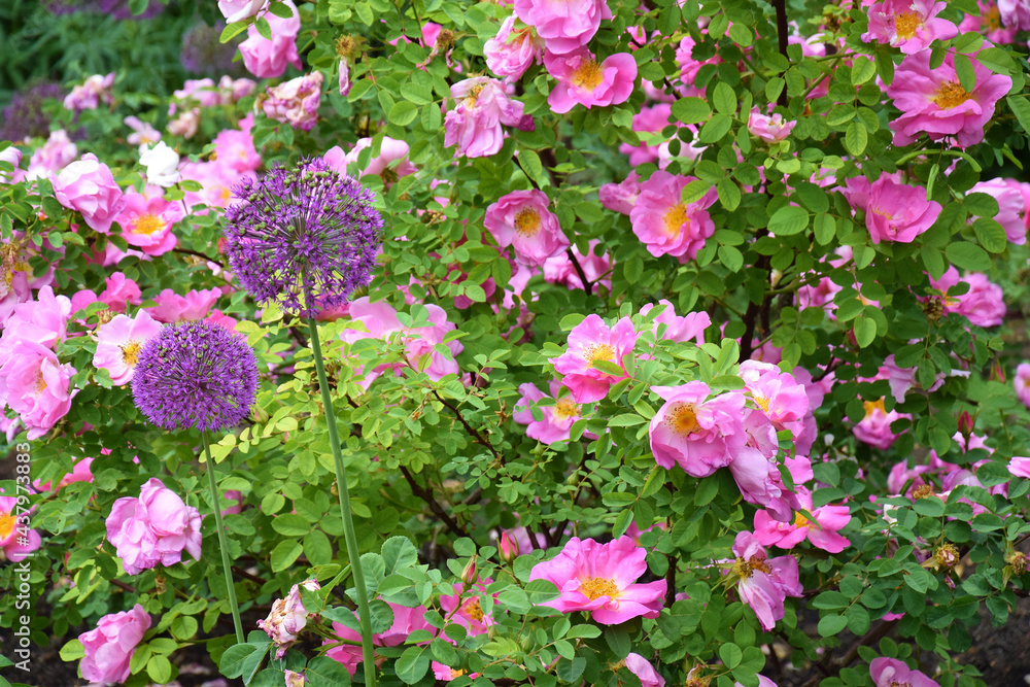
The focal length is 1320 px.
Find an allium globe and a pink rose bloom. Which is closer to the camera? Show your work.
Allium globe: at (303, 237), depth ≈ 76.2 cm
Pink rose bloom: at (602, 581), depth ≈ 90.6 cm
Compare the depths: 76.2 < 90.6
Closer: allium globe
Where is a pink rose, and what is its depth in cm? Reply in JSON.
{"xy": [90, 192], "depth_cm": 107.8}
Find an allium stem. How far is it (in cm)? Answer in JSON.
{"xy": [222, 541], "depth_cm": 85.4}
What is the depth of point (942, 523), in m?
1.015
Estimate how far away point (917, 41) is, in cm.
97.4
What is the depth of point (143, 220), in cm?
117.1
